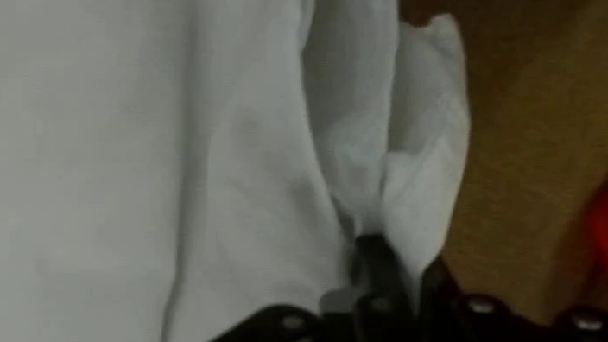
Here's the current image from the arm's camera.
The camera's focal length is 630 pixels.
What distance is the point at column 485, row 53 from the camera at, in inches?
~12.1 in
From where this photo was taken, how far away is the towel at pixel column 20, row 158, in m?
~0.191 m
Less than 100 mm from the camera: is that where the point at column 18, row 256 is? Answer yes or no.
No
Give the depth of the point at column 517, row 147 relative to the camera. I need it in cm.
~32.7 cm
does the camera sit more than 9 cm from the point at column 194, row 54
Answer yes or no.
Yes
